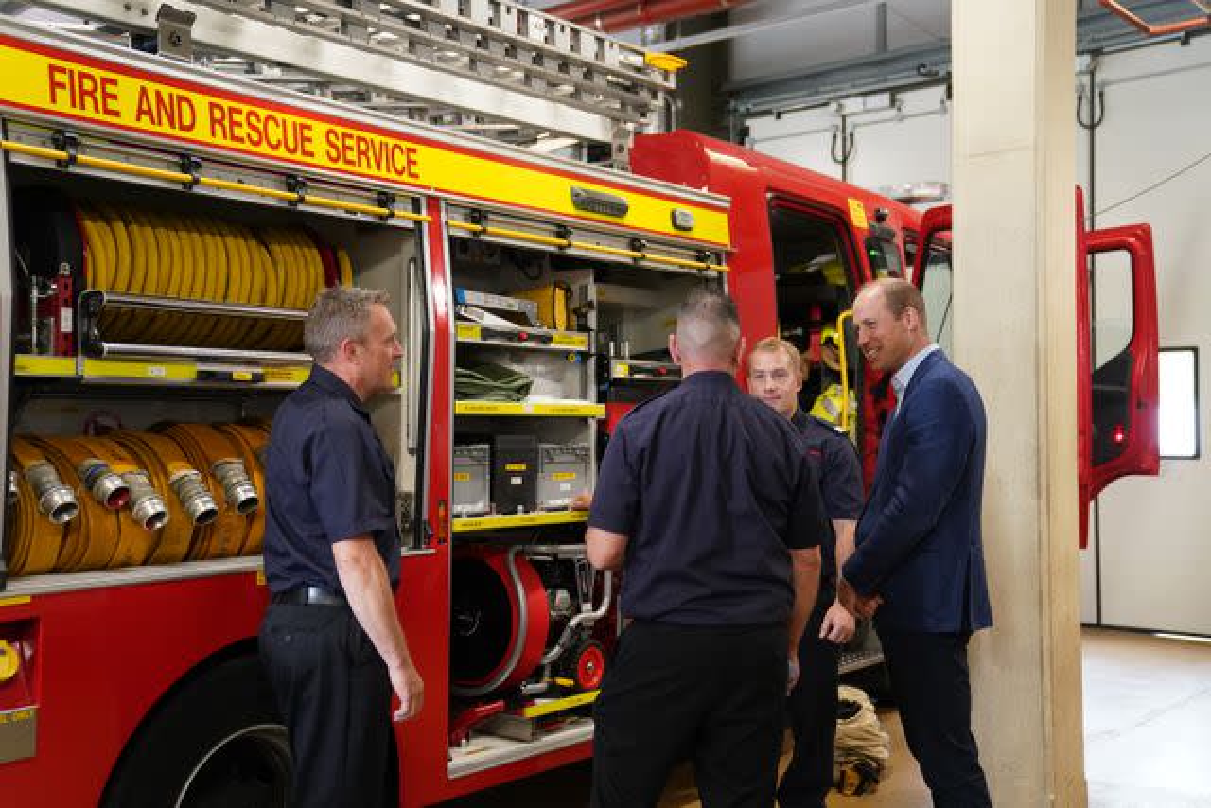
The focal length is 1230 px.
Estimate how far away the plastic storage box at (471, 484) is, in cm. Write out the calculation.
Opposite edges: (472, 444), (472, 516)
Real span ≈ 28.5 cm
Span in the image = 516 - 444 = 72 px
Distance = focal length * real span / span in the image = 1230 * 28.5 / 72 = 486.9 cm
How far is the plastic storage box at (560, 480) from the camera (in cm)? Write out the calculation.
Opposite edges: (562, 443), (562, 508)
Real span ≈ 28.1 cm
Span in the image = 508 - 443 = 65 px
Distance = focal length * real span / span in the image = 1230 * 28.1 / 65 = 531.7 cm
